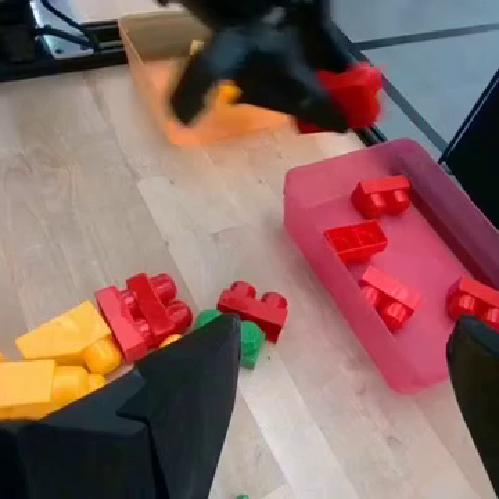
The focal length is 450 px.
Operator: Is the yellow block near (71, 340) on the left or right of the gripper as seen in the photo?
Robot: My answer: left.
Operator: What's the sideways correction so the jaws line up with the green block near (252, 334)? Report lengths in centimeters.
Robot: It comes to 5.7 cm to the left.
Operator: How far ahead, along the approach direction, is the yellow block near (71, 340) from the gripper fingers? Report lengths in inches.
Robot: Something like 8.6 in.
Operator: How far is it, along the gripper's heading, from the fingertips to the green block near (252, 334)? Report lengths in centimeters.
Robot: 24.2 cm ahead.
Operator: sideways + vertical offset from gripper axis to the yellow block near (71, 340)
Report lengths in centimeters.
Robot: Move 20.2 cm to the left and 13.9 cm down.
